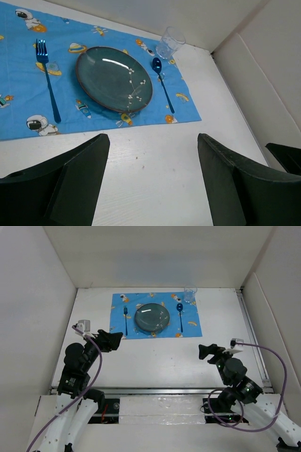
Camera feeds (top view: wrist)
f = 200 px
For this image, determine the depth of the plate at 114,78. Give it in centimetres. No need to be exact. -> About 54 centimetres.
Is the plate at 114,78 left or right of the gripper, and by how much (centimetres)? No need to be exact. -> Left: 12 centimetres.
